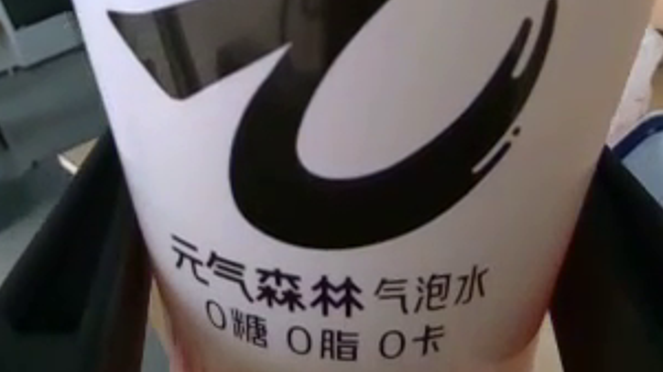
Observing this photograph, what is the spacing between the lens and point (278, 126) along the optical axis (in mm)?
72

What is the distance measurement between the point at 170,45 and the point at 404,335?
4.4 centimetres

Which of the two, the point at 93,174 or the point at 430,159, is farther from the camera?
the point at 93,174

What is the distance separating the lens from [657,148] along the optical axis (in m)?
0.41

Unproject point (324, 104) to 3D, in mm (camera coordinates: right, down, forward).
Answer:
(-1, -8, 70)

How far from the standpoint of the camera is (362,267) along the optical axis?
3.21 inches

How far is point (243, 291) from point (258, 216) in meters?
0.01

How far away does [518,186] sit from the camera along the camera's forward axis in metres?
0.08

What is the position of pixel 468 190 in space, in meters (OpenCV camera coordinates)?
(0.014, 0.000, 0.078)

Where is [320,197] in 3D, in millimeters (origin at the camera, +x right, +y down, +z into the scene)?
(-1, 1, 76)

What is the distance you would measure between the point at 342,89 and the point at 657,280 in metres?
0.05

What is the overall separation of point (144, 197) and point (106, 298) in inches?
0.50

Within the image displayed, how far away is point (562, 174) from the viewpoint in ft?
0.28

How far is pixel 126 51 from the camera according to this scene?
0.243 ft

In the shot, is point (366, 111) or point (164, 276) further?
point (164, 276)

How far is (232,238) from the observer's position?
3.23 inches

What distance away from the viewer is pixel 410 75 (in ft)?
0.23

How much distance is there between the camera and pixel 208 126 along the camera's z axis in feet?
0.24

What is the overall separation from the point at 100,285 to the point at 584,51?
0.196 feet

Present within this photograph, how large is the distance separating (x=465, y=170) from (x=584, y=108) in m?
0.01

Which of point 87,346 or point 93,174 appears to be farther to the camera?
point 93,174
